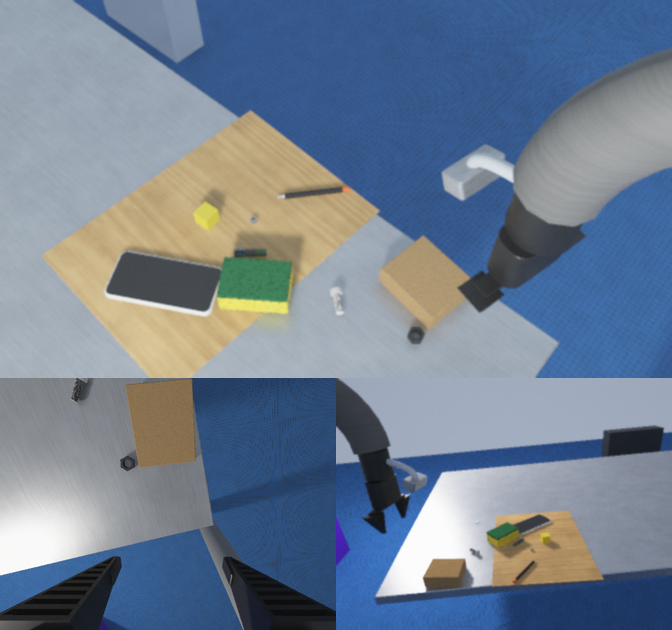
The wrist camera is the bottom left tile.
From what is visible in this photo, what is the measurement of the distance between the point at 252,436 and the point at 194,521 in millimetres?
871

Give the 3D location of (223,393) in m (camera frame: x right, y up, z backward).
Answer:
(0.292, 0.574, -0.847)

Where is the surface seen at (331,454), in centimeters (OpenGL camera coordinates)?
(99.6, 29.9, -94.9)

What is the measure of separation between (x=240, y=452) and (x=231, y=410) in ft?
0.744

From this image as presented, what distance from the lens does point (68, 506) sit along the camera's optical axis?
273 mm

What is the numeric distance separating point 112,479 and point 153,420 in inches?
4.38

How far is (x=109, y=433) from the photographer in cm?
23.9

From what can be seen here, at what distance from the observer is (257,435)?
911mm

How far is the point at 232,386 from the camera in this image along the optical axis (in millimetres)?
837

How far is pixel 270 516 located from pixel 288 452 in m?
0.414

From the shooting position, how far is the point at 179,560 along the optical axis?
1173 millimetres

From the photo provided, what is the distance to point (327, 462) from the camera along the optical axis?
962 mm

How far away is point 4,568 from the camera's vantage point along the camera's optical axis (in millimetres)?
310

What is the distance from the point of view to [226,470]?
3.181 feet

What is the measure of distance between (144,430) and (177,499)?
117 mm

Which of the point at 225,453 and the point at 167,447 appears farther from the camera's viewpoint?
the point at 225,453

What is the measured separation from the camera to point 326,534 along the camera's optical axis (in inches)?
44.32

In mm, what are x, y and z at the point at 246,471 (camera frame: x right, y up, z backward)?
(480, 201, -973)

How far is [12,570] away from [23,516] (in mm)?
123

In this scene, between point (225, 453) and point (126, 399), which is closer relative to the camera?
point (126, 399)
